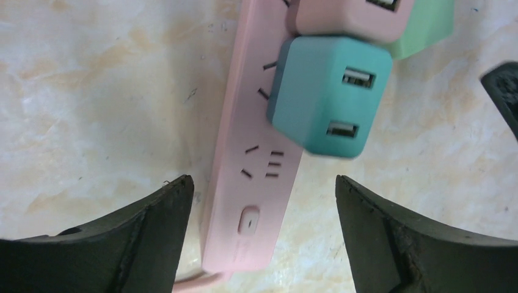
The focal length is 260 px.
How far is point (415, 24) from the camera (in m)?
0.139
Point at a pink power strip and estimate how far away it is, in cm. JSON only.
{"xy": [258, 155], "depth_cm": 13.7}
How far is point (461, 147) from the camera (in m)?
0.222
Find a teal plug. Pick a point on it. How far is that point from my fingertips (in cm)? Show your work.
Where the fingertips would meet: pixel (263, 180), depth ≈ 14.9 cm
Teal plug: pixel (333, 68), depth ≈ 8.4 cm
Forward = object depth - fingertip depth = 8.4 - 14.9 = -6.5 cm
Right of the fingertips ≈ 2.2 cm
Down from the fingertips ≈ -4.4 cm
Total distance = sqrt(forward^2 + right^2 + down^2) = sqrt((-6.5)^2 + 2.2^2 + (-4.4)^2) = 8.2 cm
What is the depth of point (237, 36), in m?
0.124
